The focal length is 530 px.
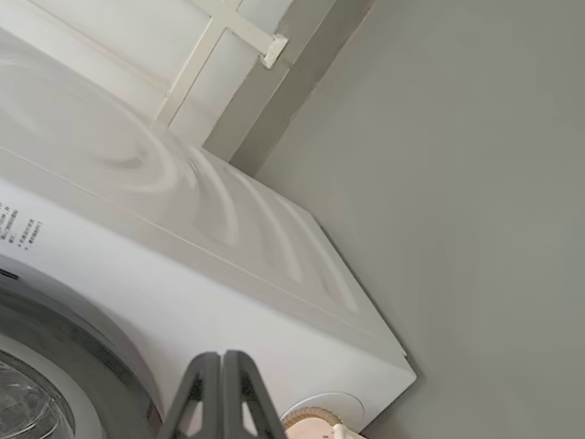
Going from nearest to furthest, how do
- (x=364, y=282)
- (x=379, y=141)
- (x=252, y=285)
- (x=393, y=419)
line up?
(x=252, y=285) < (x=393, y=419) < (x=364, y=282) < (x=379, y=141)

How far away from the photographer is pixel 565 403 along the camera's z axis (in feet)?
1.50

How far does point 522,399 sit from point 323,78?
0.76m

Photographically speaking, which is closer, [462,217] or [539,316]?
[539,316]

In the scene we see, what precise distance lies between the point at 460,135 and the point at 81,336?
526 mm

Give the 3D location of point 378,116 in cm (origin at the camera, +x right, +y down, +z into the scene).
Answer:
(12.9, -15.7, 88.3)

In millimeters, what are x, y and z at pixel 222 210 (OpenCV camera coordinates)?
(-81, -10, 599)

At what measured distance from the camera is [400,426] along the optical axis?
0.57 metres

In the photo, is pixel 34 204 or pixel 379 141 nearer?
pixel 34 204

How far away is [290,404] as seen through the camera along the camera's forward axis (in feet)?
1.73

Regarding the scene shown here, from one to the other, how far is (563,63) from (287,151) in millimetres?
547

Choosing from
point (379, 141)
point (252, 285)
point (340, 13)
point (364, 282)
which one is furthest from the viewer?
point (340, 13)

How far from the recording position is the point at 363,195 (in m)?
0.82

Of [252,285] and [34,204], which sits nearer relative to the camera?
[34,204]

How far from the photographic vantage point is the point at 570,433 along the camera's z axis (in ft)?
1.45

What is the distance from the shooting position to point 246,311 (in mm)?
456

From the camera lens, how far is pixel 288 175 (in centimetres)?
103.7

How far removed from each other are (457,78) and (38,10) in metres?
0.78

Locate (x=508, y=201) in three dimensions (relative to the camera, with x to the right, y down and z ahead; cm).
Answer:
(22.4, -1.6, 60.6)

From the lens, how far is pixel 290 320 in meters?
0.48

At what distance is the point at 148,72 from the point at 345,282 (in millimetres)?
739

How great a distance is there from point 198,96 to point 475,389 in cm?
90.0

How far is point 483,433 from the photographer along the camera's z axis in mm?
498
